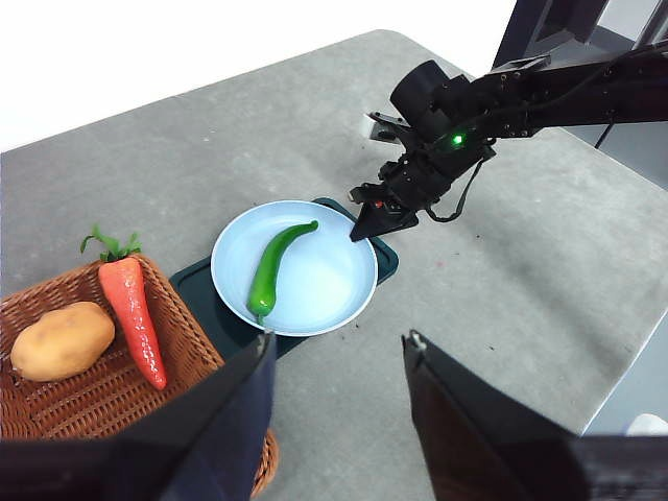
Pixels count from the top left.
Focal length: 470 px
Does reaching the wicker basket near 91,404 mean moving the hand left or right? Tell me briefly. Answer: Left!
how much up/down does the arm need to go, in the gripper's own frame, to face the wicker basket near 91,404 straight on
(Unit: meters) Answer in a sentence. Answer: I'd say 0.229 meters down.
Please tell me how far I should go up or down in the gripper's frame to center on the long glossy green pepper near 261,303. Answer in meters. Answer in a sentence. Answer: Move the gripper 0.175 meters down.
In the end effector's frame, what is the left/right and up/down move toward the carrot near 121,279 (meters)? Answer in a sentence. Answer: You'd move 0.223 meters to the left and 0.124 meters down.
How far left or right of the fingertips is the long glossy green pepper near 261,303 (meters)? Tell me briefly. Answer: Should be 0.092 meters to the left.
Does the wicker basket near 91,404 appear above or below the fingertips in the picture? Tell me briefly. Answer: The wicker basket near 91,404 appears below the fingertips in the picture.
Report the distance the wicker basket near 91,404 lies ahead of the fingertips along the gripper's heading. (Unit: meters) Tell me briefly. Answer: About 0.266 meters, forward only.
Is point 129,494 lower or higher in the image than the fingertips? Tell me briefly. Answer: Point 129,494 is lower in the image.
